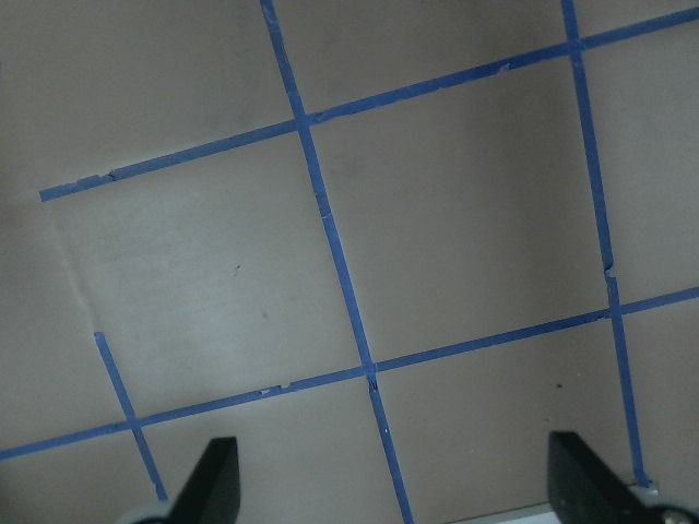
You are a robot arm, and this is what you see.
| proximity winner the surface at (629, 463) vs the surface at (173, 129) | surface at (173, 129) |
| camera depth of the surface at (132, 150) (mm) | 448 |
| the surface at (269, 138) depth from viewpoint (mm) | 443 |
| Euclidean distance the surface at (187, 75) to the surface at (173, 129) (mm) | 47 |
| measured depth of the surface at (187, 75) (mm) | 432 |
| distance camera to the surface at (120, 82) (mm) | 435 |
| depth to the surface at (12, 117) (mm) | 443 |
